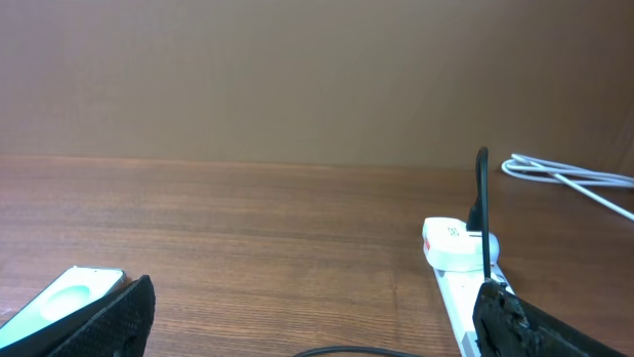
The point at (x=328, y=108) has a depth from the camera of 597 millimeters.
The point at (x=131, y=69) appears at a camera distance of 584 millimeters.
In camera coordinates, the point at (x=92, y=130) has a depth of 640 millimeters.
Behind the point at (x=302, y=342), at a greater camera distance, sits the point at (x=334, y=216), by 185 millimeters.
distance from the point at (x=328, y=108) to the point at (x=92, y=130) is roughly 461 millimeters
